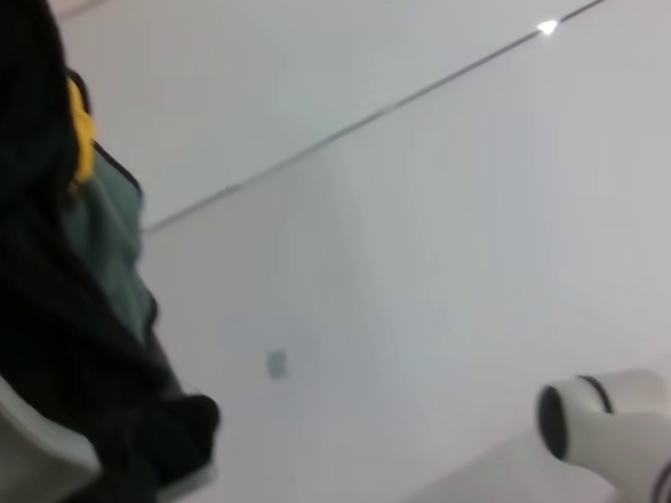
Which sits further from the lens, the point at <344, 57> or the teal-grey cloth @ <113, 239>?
the point at <344, 57>
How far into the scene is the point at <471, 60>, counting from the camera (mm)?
Maybe 835 millimetres.
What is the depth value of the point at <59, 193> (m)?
Somewhere near 0.273 metres.
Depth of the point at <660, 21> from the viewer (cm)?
Approximately 87.9 centimetres.
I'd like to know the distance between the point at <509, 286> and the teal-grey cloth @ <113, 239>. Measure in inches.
Roughly 20.5 inches in a straight line.
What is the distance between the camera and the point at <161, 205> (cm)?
About 78.2 centimetres.
